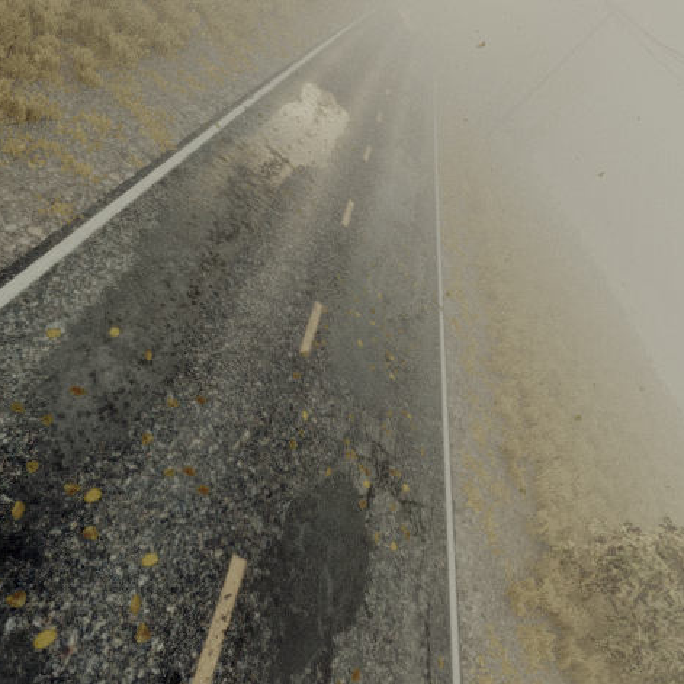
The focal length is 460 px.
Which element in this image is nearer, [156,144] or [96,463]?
[96,463]

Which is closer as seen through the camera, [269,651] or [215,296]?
[269,651]

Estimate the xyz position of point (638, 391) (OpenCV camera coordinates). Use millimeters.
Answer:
(14595, 2406, 22208)

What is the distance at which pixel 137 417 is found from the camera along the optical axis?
5.48 metres

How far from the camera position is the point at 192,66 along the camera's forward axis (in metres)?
11.9

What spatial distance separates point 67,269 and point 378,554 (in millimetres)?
5640

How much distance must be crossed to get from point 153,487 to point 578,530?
9.82 m

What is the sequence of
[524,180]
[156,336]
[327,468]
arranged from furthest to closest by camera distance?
[524,180], [327,468], [156,336]

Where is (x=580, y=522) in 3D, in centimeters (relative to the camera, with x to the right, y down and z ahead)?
(558, 419, 1065)

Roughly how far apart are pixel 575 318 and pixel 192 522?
878 inches

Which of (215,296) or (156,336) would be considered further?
(215,296)

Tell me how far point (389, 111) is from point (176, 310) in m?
18.8

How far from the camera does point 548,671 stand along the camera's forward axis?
25.6ft

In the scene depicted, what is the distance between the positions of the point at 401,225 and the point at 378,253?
9.10 ft

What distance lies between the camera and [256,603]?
5111 mm

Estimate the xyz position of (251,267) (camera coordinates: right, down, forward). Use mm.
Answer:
(-1590, -1333, 8374)

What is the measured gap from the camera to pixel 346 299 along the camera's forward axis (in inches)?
385

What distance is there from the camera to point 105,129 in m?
8.16

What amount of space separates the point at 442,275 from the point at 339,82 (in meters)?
10.2

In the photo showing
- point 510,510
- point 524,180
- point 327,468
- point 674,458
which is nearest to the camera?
point 327,468

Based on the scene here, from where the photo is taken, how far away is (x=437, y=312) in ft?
41.4
